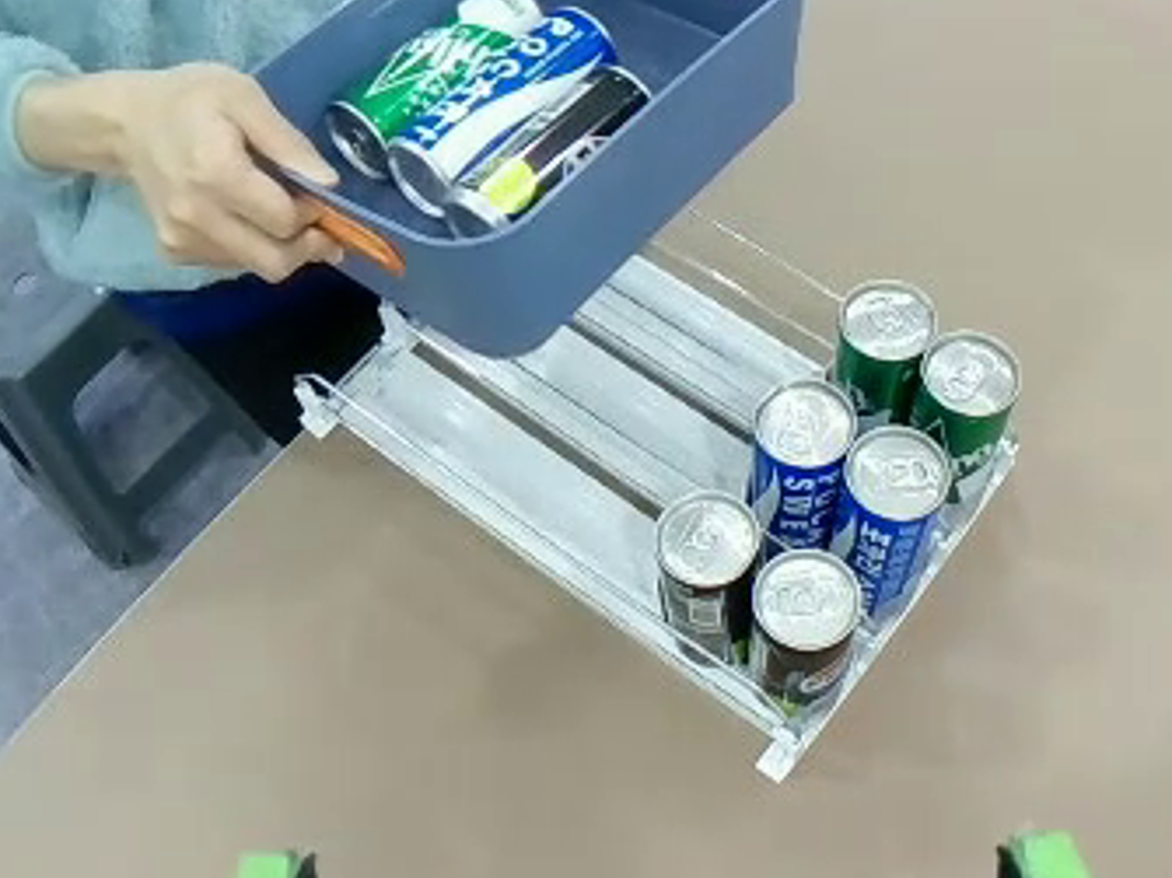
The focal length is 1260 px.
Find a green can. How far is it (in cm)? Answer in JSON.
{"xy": [886, 323], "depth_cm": 64.6}
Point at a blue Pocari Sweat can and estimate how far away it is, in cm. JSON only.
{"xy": [802, 439], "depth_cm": 61.5}
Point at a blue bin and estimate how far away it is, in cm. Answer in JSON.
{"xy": [669, 1], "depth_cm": 72.7}
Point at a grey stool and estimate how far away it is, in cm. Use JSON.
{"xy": [22, 334], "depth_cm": 144.3}
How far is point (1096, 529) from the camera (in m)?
0.739
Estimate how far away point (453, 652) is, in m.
0.719
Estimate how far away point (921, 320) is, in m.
0.646
